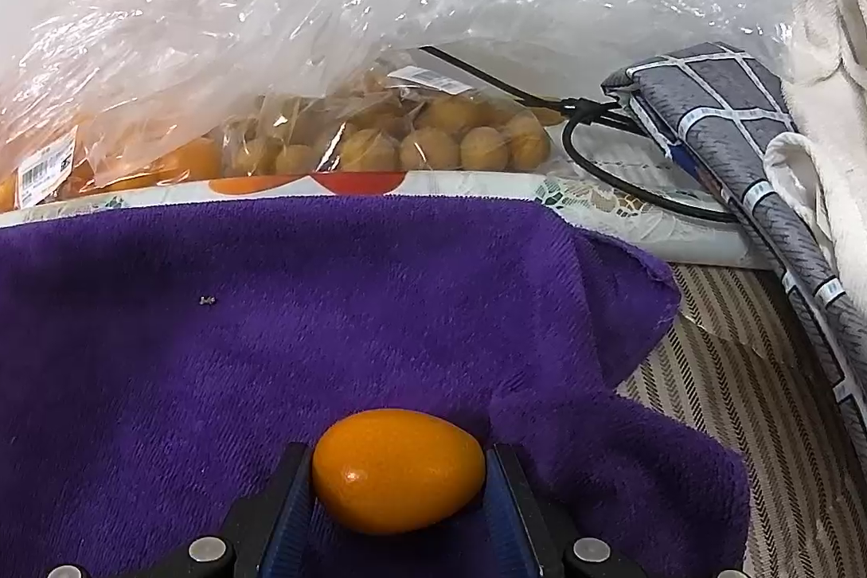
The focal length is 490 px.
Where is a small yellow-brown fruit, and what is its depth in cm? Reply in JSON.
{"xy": [427, 150], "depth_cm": 20.9}
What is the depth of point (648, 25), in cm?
15.8
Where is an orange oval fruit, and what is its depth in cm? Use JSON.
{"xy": [387, 470], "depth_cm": 10.5}
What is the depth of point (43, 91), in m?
0.21
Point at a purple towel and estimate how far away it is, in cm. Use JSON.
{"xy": [108, 406], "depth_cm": 15.0}
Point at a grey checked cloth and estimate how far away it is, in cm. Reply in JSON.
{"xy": [709, 103], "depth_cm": 15.6}
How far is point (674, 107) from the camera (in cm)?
16.2
